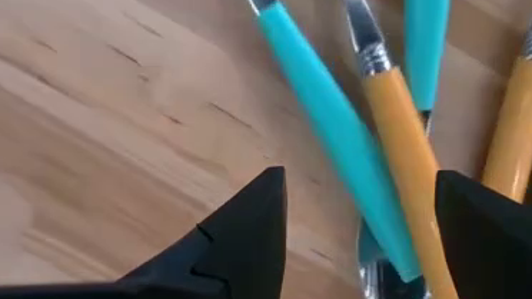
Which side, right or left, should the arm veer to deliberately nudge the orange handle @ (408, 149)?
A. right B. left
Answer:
A
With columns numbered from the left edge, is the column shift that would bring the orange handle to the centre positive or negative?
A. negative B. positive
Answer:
A
